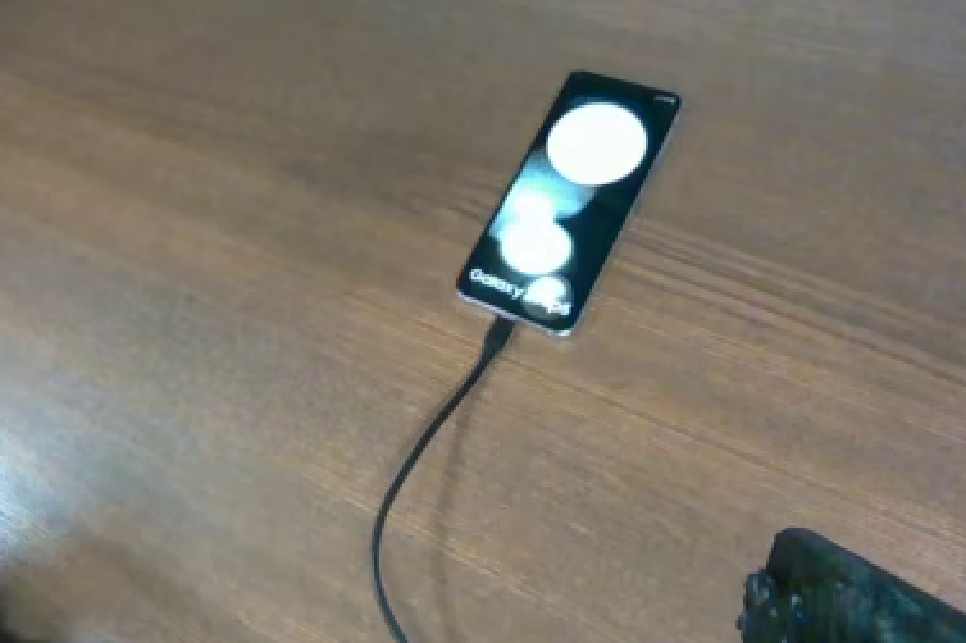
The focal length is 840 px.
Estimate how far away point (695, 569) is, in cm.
37.6
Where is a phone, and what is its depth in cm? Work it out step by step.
Location: (526, 277)
Opposite edges: (519, 172), (625, 224)
Apparent span = sqrt((625 - 519)^2 + (224 - 172)^2) = 118 px
True span: about 6.9 cm
Depth = focal length * true span / apparent span = 840 * 6.9 / 118 = 49.1 cm
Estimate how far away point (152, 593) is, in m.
0.439
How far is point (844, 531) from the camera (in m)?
0.367
